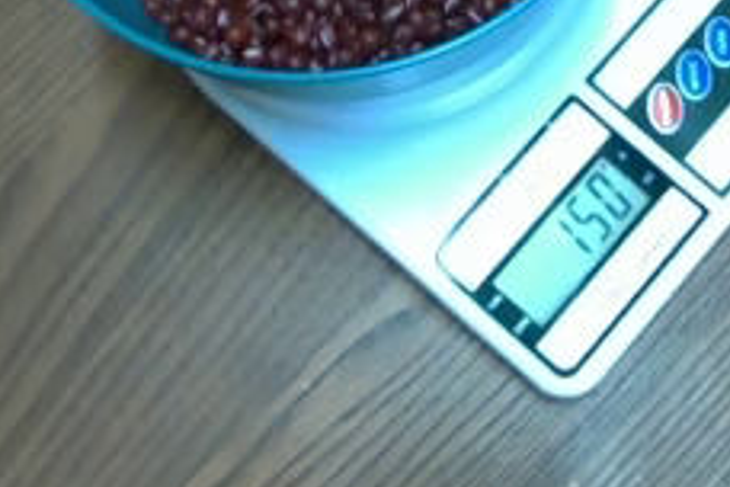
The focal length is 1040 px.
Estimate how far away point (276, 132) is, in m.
0.318
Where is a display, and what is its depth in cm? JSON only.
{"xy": [600, 209], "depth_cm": 31.5}
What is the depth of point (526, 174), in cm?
31.6
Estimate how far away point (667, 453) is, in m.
0.314
